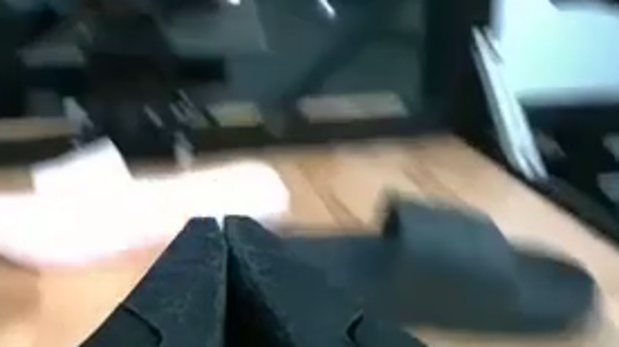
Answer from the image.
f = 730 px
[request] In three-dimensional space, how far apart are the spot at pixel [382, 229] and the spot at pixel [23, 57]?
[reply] 70.6cm
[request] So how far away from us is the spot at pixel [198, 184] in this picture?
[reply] 61.7cm
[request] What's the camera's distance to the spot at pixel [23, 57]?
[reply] 100.7cm
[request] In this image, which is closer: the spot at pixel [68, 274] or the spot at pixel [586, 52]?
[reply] the spot at pixel [68, 274]
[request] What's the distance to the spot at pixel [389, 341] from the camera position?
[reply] 7.1cm
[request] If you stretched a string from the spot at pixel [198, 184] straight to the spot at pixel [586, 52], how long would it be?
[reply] 53.1cm
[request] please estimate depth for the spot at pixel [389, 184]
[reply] 71.5cm
